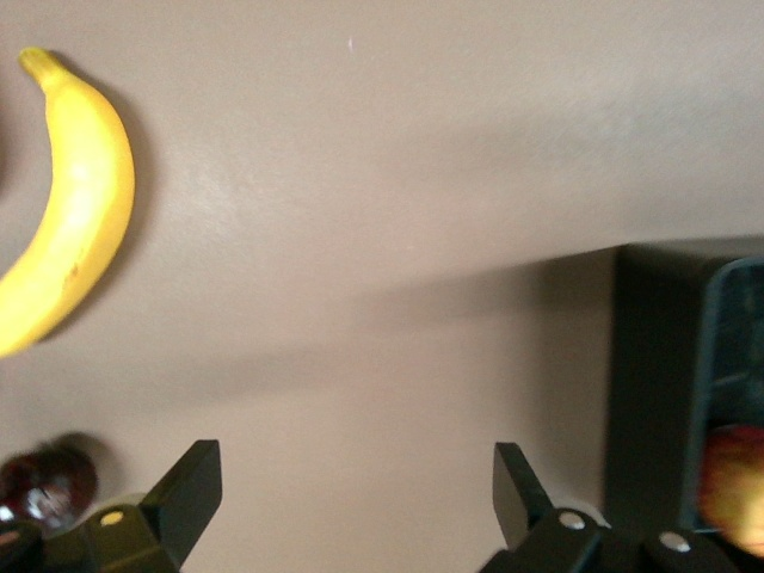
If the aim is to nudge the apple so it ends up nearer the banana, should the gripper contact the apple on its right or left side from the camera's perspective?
Right.
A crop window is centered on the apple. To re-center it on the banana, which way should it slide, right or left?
Left.
